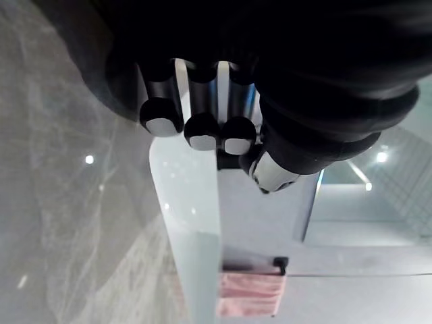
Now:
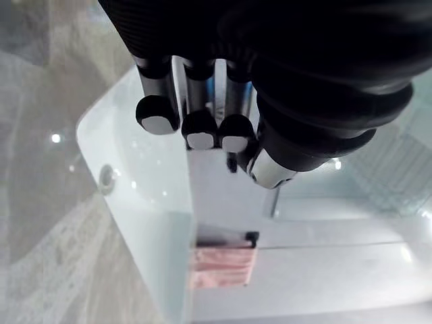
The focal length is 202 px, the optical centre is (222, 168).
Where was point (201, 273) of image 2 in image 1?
[226, 299]
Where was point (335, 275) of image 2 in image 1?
[373, 308]
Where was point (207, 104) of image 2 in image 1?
on the gripper
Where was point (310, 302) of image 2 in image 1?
out of view
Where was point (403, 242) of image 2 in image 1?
out of view
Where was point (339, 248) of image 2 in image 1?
[376, 278]
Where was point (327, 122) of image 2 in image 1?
on the gripper
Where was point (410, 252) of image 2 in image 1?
out of view
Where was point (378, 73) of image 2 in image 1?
on the gripper
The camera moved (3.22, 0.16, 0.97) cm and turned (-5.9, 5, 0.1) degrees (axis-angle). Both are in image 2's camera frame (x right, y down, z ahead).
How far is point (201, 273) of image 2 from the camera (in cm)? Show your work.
Same point in image 1: (226, 299)
Lens distortion: small
Without the rotation = (226, 299) rotated by (5.9, -5, -0.1) degrees = (209, 271)
Shift in x = 209 − 201 = 8 px, too small to triangulate
Depth ≈ 80.8 cm
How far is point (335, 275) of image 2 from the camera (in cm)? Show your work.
Same point in image 1: (373, 308)
Lens distortion: small
Without the rotation = (373, 308) rotated by (5.9, -5, -0.1) degrees = (340, 272)
Shift in x = 340 − 335 = 5 px, too small to triangulate
Depth ≈ 101.7 cm
